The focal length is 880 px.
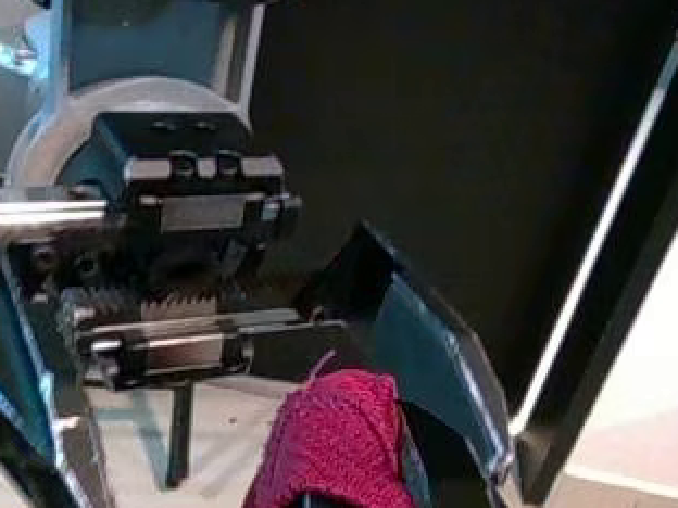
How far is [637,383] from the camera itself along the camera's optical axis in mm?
1216

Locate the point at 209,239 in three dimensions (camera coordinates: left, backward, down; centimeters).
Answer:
(2.8, -19.0, -0.3)

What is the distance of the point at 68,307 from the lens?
0.175 m

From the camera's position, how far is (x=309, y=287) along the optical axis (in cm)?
20.7

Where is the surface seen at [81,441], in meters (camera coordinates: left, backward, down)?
(0.040, -0.134, 0.029)

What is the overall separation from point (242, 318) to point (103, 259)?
0.117 ft

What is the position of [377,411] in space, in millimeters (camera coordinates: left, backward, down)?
(-4, -89, 16)

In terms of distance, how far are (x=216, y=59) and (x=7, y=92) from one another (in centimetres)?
8.2

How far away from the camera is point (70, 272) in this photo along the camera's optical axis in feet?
0.586

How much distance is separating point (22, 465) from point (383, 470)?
78 millimetres

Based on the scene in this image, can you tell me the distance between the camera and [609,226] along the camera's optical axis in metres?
1.226

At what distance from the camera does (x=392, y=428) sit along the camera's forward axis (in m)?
0.089

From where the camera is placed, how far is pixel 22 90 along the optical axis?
0.846ft

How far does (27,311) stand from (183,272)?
4.6 centimetres

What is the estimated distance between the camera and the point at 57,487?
13.2 centimetres

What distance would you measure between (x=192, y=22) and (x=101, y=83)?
0.083 feet

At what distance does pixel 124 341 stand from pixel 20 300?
0.035 meters

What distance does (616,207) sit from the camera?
4.016ft
